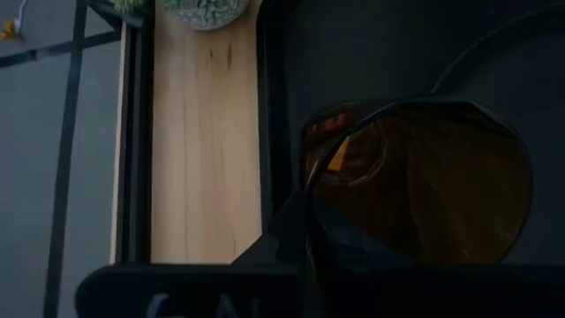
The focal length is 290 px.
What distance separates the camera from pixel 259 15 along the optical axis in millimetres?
254

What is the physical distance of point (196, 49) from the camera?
0.283 meters

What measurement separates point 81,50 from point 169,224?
1.693 meters

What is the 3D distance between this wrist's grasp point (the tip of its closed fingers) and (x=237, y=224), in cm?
13.7

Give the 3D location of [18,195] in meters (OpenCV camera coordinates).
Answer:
(-1.267, 0.162, 1.347)

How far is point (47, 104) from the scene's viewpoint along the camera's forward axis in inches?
56.88

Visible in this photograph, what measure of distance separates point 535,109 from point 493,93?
28 millimetres

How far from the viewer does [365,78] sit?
236 mm

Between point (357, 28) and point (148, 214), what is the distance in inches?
9.59

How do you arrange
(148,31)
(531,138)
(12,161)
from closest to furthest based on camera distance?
1. (531,138)
2. (148,31)
3. (12,161)

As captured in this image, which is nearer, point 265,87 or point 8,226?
point 265,87

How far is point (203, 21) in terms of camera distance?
24.8cm

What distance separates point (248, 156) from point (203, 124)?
55 mm

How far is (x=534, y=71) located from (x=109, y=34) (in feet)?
5.795

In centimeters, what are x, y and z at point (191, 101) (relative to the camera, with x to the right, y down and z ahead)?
(-8.9, -5.7, 27.0)

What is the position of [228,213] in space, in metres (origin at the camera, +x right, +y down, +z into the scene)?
(-0.047, 0.043, 0.237)

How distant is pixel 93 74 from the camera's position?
1.424 m

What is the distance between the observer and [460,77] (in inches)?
8.42

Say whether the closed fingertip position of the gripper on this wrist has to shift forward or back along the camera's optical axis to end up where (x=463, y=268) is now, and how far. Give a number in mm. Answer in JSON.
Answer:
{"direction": "back", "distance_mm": 73}

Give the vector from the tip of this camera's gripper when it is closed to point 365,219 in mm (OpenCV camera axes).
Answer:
(30, 10, 34)

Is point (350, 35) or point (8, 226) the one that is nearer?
point (350, 35)

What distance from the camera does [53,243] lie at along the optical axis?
125.2 centimetres

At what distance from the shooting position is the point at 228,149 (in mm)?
250

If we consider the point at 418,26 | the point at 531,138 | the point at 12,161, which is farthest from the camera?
the point at 12,161

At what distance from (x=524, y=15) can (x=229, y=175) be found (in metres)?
0.260

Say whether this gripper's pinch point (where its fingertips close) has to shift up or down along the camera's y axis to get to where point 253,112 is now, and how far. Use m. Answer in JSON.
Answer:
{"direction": "up", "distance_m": 0.063}

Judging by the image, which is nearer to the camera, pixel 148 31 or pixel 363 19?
pixel 363 19
